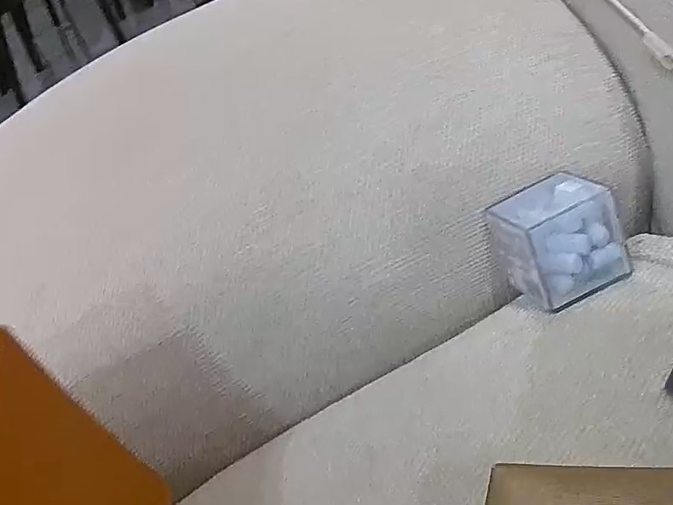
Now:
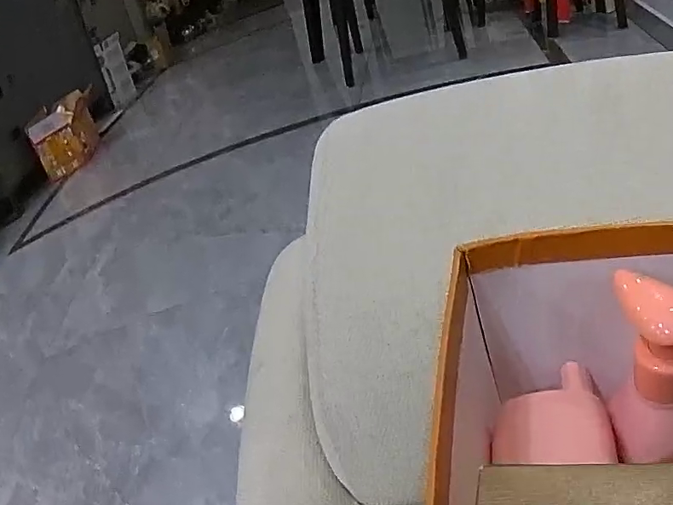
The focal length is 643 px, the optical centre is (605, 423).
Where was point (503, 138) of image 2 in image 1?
out of view
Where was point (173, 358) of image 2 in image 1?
out of view
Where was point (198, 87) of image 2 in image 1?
out of view
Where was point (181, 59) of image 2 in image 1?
out of view
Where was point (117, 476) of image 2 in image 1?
out of view
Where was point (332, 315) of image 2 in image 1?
out of view
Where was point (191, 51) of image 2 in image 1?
out of view
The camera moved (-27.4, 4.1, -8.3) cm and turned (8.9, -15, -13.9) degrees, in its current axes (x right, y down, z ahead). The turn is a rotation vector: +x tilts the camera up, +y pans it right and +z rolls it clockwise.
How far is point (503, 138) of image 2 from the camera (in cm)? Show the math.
In image 1: out of view, so can't triangulate
Depth by eye ≈ 36.5 cm
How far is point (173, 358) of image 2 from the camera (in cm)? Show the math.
In image 1: out of view, so can't triangulate
Depth by eye ≈ 95.5 cm
